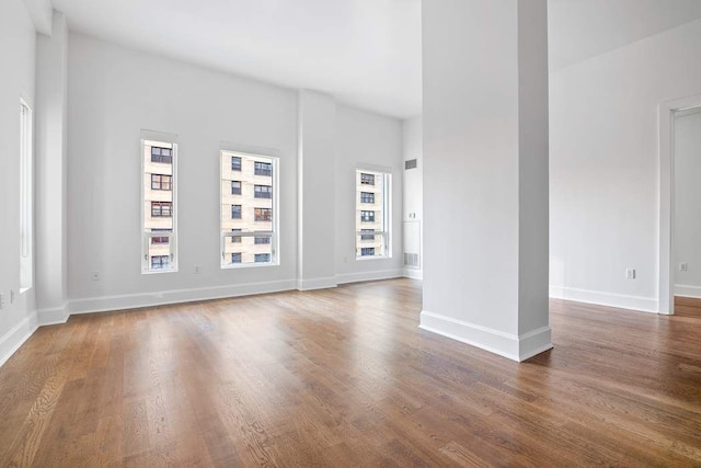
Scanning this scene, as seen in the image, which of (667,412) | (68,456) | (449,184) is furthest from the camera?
(449,184)

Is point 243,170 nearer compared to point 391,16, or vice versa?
point 391,16

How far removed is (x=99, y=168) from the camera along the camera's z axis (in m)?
4.45

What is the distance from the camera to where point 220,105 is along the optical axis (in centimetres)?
539

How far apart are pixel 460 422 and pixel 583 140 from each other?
4650 millimetres

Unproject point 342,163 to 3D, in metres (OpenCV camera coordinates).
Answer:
(-0.16, -1.40, 6.98)

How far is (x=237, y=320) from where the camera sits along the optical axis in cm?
404

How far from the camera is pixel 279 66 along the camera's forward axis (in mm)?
5203

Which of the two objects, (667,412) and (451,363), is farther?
(451,363)

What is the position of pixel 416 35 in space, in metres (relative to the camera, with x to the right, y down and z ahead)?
(0.83, -2.48, 4.36)

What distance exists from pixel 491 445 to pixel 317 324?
2419 mm

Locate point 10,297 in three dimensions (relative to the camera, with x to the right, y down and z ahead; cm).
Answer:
(-296, 55, 304)

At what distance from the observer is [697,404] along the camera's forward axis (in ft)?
6.71

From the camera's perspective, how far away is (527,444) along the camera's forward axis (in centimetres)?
168

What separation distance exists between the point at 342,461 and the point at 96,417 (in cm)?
143

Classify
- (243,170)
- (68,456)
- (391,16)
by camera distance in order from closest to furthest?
(68,456)
(391,16)
(243,170)

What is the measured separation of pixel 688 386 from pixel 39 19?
6.40 metres

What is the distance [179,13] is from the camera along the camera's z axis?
3877mm

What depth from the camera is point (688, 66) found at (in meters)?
4.03

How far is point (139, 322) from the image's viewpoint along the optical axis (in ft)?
13.0

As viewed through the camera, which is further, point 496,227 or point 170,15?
point 170,15

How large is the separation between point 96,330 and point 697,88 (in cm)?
711

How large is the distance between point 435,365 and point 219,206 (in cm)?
405
